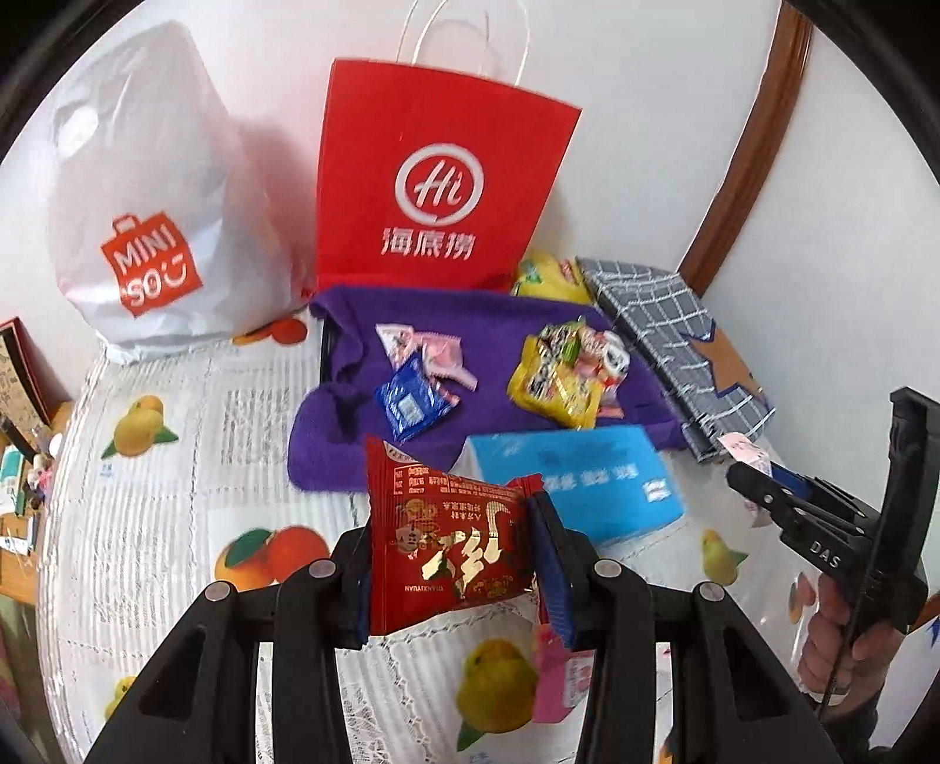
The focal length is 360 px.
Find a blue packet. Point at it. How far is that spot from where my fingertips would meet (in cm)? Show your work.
Where the fingertips would meet: pixel (462, 502), depth ≈ 13.1 cm
Blue packet: pixel (412, 401), depth ≈ 27.8 cm
Forward = object depth − fingertip depth = 27.8 − 13.1 = 14.7 cm
Right of the fingertips ≈ -3.9 cm
Down from the fingertips ≈ -4.0 cm
Distance = √(forward² + right² + down²) = √(14.7² + (-3.9)² + (-4.0)²) = 15.7 cm
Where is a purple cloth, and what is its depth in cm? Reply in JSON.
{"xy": [491, 324], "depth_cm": 41.0}
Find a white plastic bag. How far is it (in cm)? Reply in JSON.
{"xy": [181, 221], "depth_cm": 18.9}
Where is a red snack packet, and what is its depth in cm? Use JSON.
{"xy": [448, 539], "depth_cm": 9.1}
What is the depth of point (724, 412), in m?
0.389
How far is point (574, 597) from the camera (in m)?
0.070
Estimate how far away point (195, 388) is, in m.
0.263
